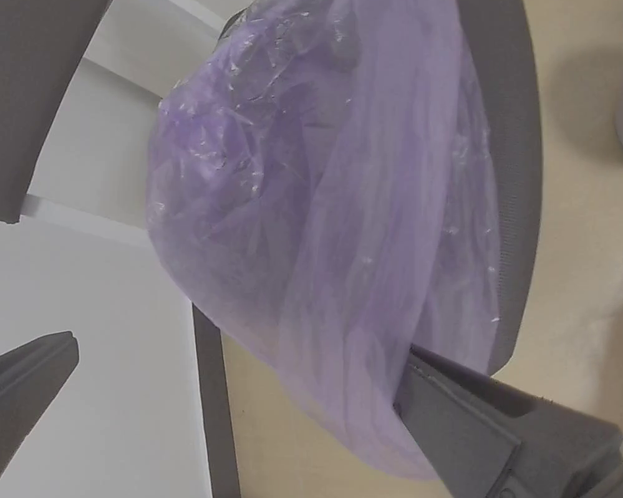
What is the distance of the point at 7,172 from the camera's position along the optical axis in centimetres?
21.1

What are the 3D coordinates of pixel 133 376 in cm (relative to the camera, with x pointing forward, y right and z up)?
(62.1, -36.4, -29.5)

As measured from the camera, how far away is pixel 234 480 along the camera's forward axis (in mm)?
742

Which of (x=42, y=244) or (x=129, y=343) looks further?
(x=129, y=343)

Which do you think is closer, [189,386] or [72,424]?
[72,424]

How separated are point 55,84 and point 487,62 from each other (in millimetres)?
389

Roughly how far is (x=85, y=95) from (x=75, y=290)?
21.82 inches

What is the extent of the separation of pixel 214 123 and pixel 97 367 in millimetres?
576

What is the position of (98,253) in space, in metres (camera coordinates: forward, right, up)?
(0.639, -0.481, -0.028)

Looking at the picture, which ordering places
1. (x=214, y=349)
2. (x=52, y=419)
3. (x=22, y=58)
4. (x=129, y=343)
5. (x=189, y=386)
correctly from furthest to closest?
(x=214, y=349) > (x=189, y=386) > (x=129, y=343) > (x=52, y=419) > (x=22, y=58)

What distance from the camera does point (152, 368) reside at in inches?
26.32

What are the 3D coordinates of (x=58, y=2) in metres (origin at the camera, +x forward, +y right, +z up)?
(0.204, -0.255, 0.256)

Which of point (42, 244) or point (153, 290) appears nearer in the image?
point (42, 244)

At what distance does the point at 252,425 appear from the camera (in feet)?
2.522

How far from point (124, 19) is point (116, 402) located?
0.784 m

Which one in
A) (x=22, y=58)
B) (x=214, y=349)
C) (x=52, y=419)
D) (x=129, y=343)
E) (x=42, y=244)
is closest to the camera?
(x=22, y=58)

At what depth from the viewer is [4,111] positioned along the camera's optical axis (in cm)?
19.4

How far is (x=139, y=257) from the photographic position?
73.6 cm

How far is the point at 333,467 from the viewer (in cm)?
65.0

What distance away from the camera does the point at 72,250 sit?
1.919 feet

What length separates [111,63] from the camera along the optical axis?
0.529 m

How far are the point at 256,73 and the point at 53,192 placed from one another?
59.8 centimetres

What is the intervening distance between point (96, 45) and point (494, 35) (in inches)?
27.01
